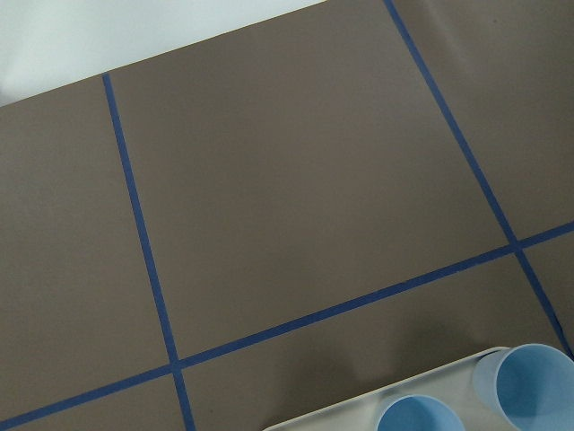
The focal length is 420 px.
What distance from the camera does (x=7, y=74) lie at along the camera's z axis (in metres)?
0.698

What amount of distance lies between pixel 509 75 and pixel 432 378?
37.9 cm

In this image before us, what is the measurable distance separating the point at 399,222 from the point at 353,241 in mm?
58

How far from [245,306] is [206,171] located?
172 millimetres

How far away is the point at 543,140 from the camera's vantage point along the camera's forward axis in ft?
1.628

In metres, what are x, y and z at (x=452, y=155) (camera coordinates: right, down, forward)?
(0.197, -0.074, 0.498)

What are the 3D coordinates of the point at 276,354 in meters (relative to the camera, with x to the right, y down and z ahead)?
(-0.011, 0.146, 0.448)

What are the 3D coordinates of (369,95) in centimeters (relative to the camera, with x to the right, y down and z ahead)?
(10.3, -15.5, 52.8)

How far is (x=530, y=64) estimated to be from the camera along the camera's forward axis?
1.724 ft

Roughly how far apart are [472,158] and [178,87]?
1.247 feet

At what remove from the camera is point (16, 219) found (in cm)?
51.1

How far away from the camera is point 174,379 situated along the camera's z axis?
44.8 centimetres

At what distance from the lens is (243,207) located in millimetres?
497

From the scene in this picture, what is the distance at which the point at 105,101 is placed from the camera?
550 mm

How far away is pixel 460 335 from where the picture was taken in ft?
1.448

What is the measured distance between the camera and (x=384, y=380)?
434 millimetres

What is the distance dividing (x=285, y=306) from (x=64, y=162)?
0.335 meters

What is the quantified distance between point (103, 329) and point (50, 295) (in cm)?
7.8
